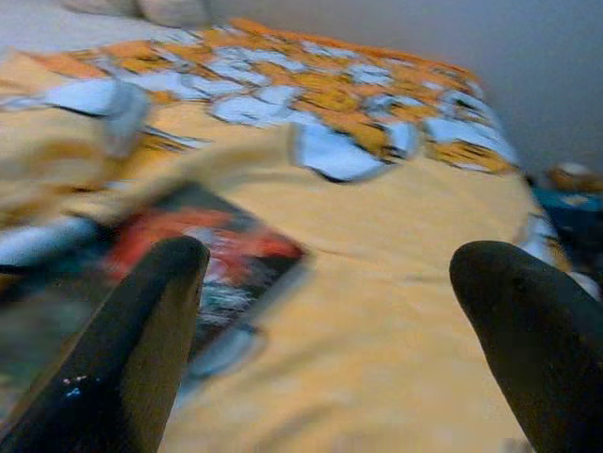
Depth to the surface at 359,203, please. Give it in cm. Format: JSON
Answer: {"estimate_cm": 38}
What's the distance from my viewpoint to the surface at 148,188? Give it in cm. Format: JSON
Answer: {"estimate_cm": 32}
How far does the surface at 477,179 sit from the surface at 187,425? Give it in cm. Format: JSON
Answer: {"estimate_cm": 43}
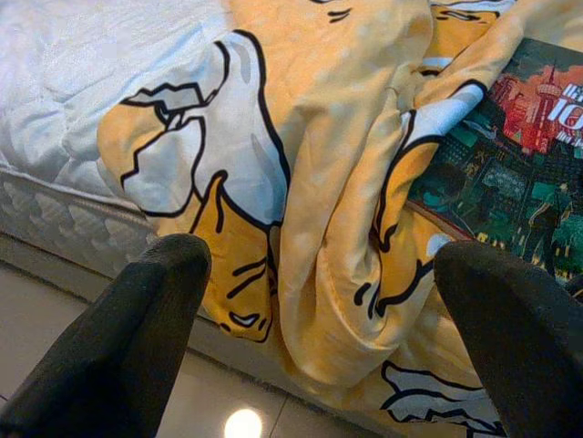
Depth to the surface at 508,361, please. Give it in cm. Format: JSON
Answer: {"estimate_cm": 7}
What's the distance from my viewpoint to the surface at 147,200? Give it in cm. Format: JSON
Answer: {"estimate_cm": 36}
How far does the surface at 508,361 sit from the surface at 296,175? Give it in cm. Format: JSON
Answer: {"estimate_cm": 23}
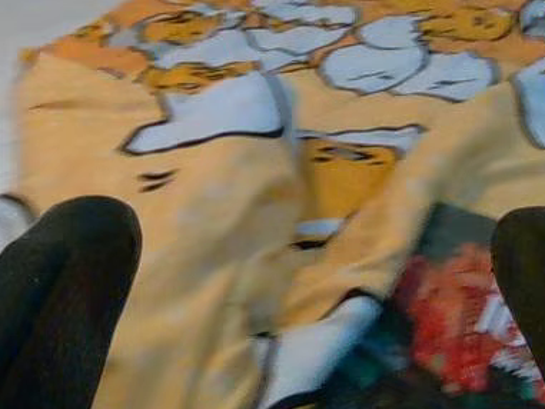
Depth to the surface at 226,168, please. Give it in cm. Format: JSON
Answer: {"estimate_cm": 33}
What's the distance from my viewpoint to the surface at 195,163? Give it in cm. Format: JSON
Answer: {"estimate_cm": 33}
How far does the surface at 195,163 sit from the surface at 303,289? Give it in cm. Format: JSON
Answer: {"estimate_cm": 9}
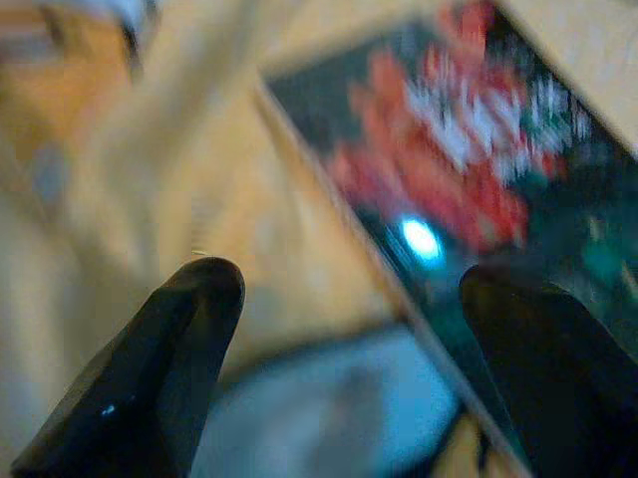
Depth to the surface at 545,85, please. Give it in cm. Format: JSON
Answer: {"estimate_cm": 19}
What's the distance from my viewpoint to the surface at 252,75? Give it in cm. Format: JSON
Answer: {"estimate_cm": 16}
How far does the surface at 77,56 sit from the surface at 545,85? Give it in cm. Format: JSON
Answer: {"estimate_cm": 21}
